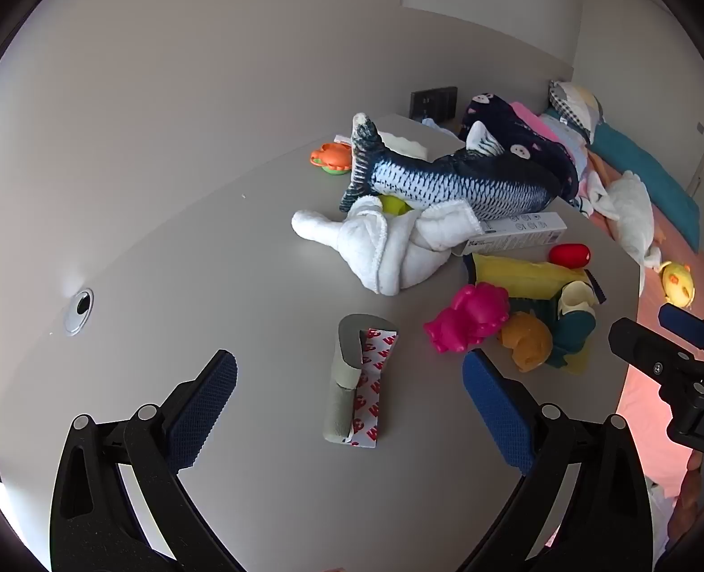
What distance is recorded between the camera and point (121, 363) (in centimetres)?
18.1

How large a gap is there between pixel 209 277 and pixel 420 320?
0.190 metres

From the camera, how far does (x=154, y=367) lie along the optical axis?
182mm

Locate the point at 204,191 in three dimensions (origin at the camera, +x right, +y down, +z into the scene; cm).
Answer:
(-18.5, -11.9, 30.0)

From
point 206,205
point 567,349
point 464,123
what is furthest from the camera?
point 464,123

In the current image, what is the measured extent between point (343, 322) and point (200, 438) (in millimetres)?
91

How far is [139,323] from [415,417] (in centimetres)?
25.0

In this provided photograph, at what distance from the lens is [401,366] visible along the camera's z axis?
0.615ft

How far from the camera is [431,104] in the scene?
47.4cm

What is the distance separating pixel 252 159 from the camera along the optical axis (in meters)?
0.322

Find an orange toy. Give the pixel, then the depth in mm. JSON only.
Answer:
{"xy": [330, 158], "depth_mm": 292}

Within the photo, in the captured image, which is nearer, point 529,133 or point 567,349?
point 567,349

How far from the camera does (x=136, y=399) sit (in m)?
0.164

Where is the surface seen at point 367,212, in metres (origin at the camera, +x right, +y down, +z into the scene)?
(0.011, -0.053, 0.196)

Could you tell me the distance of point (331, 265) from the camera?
9.36 inches

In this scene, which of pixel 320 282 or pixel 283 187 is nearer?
pixel 320 282

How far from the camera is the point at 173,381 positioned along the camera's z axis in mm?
177

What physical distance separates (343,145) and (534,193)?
0.226 metres

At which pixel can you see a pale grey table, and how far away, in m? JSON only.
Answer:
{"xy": [180, 265], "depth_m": 0.242}
